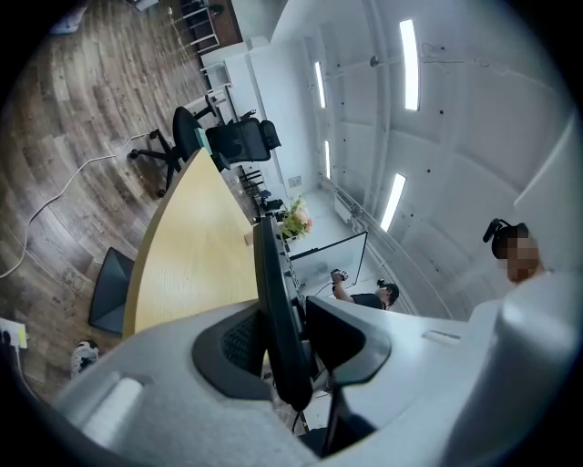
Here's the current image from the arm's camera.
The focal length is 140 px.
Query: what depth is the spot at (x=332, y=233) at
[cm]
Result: about 436.3 cm
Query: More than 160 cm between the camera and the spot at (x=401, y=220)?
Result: yep
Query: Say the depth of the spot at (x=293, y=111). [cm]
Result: about 377.0 cm
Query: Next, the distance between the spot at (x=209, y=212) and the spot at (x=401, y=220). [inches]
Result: about 156.8 in
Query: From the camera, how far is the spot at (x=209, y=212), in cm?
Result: about 34.2 cm
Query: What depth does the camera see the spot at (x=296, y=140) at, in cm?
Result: about 451.6 cm
